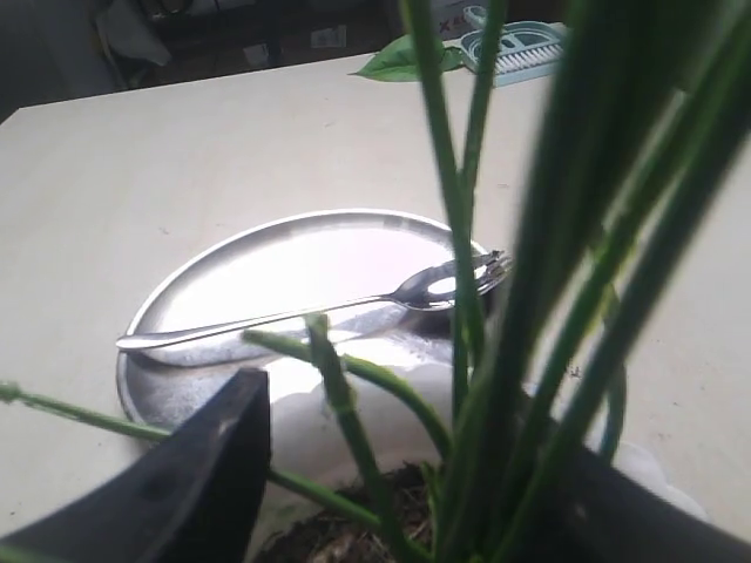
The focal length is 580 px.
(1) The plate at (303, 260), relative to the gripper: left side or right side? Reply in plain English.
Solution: Left, that's it.
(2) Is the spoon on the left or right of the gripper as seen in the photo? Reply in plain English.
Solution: Right, as far as I can tell.
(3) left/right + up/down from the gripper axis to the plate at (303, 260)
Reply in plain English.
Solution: Move the gripper 0.044 m to the left and 0.066 m down.
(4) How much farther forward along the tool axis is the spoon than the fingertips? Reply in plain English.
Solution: Around 0.204 m to go.
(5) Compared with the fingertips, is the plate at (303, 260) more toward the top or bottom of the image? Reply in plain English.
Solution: The plate at (303, 260) is nearer the top of the image than the fingertips.
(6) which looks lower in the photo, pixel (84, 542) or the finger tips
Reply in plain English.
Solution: Pixel (84, 542) is lower in the photo.
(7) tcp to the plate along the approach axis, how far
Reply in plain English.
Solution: Something like 0.263 m.
